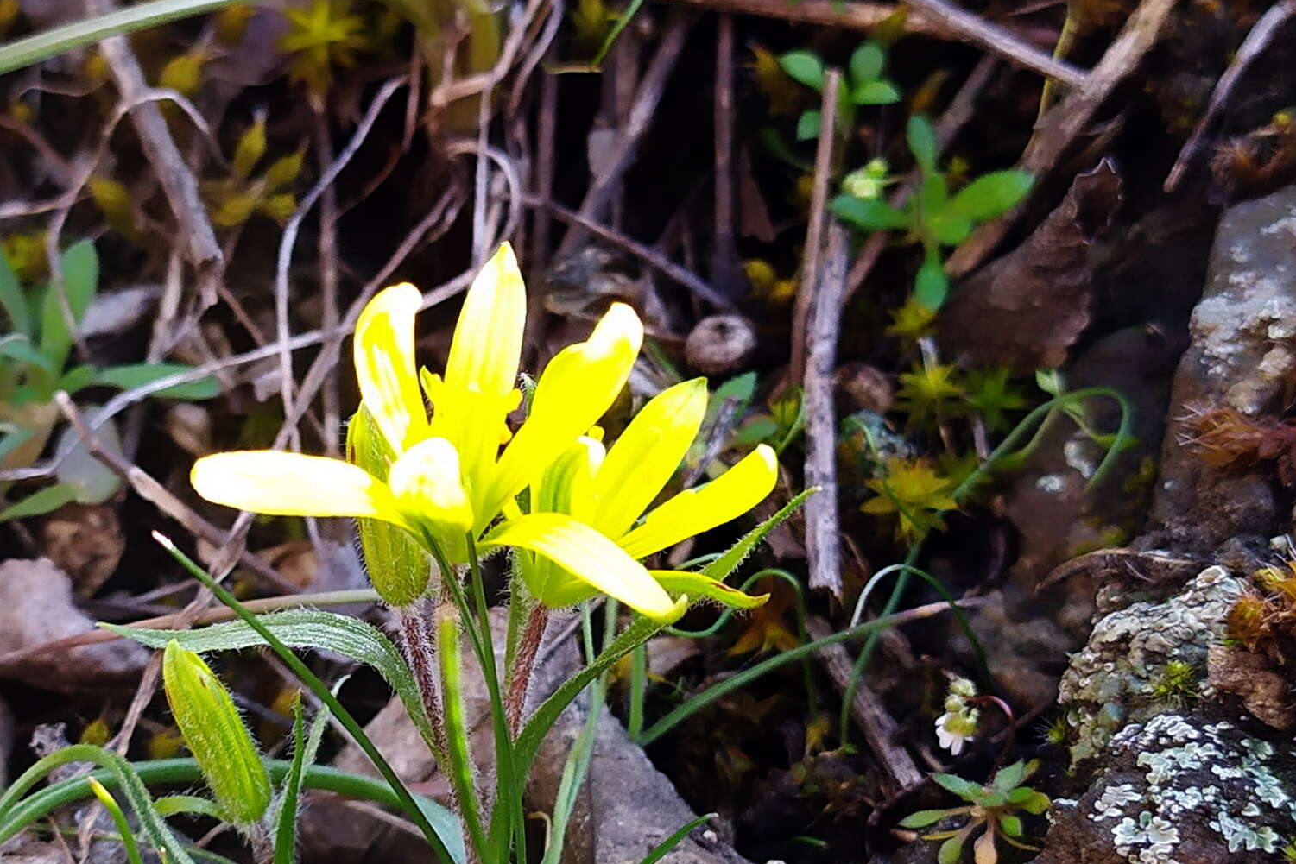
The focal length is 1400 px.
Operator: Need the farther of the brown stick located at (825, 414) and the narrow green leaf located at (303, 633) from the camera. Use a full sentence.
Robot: Ranking the brown stick located at (825, 414) and the narrow green leaf located at (303, 633) by depth, the farther comes out as the brown stick.
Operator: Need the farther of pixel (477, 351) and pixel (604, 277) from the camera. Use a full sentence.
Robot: Ranking pixel (477, 351) and pixel (604, 277) by depth, the farther comes out as pixel (604, 277).
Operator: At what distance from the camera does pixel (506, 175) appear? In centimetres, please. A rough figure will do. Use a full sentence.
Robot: Measured from the camera, pixel (506, 175) is 14 centimeters away.
